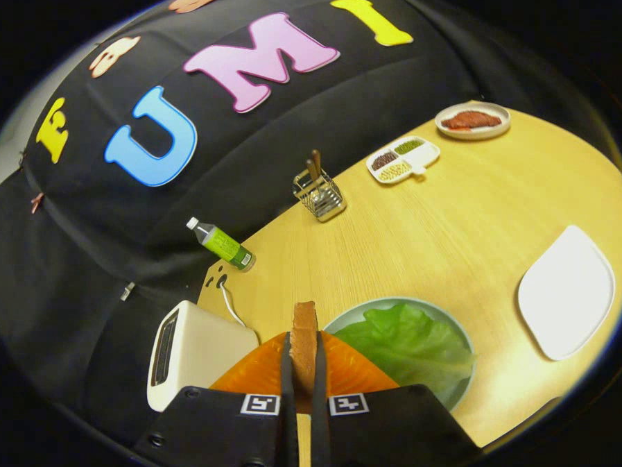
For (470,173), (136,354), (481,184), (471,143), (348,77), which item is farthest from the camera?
(136,354)

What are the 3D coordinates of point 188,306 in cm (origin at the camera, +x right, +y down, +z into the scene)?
(-16.6, 11.0, 26.0)

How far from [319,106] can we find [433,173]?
1.223ft

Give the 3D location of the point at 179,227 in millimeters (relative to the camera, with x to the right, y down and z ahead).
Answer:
(-470, -29, 718)

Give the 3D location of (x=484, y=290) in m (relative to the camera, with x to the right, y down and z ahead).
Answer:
(0.195, 0.069, 0.193)

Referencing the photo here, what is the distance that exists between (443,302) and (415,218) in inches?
6.73

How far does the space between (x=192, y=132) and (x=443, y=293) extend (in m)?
0.72

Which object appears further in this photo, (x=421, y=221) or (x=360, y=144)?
(x=360, y=144)

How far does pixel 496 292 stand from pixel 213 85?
2.531 ft

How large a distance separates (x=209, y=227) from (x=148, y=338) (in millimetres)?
696

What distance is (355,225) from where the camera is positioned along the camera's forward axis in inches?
16.72

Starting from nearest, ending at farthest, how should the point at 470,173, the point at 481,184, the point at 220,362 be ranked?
1. the point at 220,362
2. the point at 481,184
3. the point at 470,173

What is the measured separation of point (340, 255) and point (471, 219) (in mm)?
229

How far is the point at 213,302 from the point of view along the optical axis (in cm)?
56.2

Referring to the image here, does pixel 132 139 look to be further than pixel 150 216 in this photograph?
No

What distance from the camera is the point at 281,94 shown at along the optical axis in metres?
0.50

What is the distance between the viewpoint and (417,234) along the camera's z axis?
31.6 cm

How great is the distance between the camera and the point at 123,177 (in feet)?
1.84

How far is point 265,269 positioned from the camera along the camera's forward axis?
51.5 cm

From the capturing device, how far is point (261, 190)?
677 millimetres

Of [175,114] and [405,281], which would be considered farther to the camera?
[175,114]

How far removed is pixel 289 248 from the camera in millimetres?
512

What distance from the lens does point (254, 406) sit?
0.06 m
